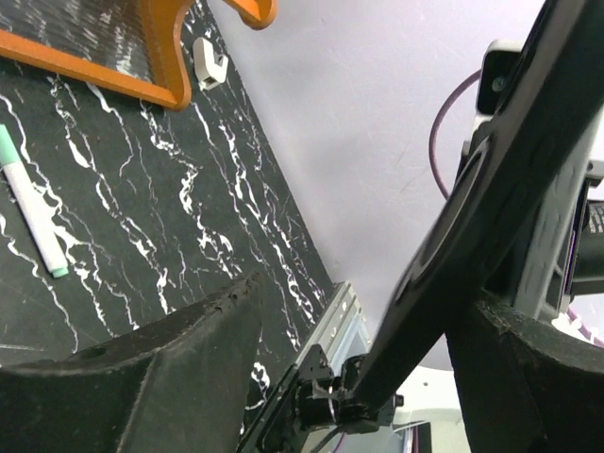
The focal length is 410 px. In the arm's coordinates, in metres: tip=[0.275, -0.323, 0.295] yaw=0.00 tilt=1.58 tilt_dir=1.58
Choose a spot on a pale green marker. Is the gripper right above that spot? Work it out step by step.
Pale green marker: at (30, 200)
Where the gripper would land: left of the image
Error right in the image ≈ -0.022 m, ignoring height (the point only appears right of the landing spot because of the viewpoint)
Error up in the image ≈ 0.137 m
Image right, in the arm's axes = (cos(yaw), sin(yaw)) = (cos(0.00), sin(0.00)) = (1.000, 0.000)
Image up, in the arm's axes = (-sin(yaw), cos(yaw)) = (0.000, 1.000)
Move = error right × image right + error up × image up = -0.022 × (1.000, 0.000) + 0.137 × (0.000, 1.000) = (-0.022, 0.137) m
Target = tip + move = (0.275, -0.323) + (-0.022, 0.137) = (0.253, -0.186) m
Length of the move = √((-0.022)² + 0.137²) = 0.139 m
Lined up (within 0.02 m)? 0.139 ≥ 0.02, so no
